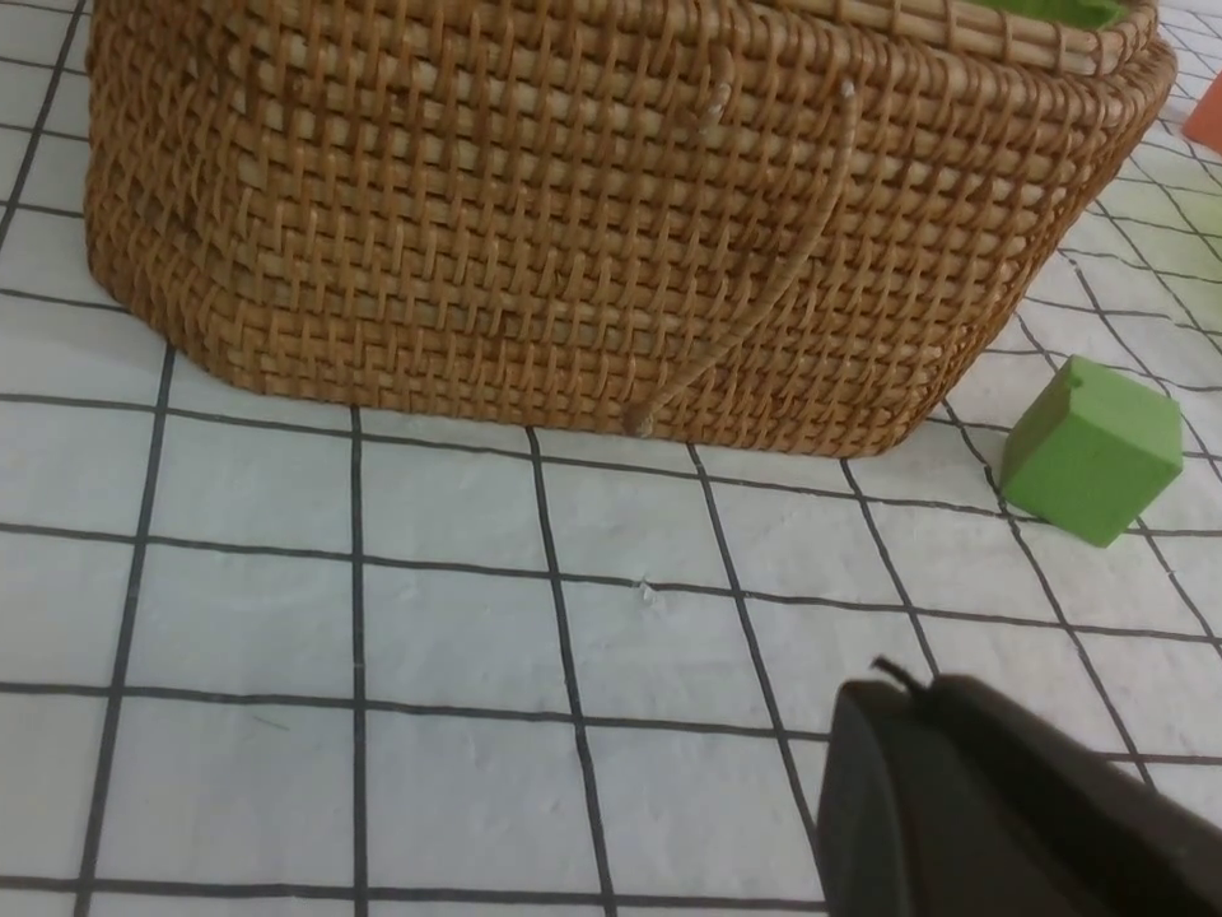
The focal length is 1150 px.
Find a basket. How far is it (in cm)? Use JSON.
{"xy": [531, 217], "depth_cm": 26.1}
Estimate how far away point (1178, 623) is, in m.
0.325
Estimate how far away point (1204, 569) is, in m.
0.346
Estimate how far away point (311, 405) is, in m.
0.301
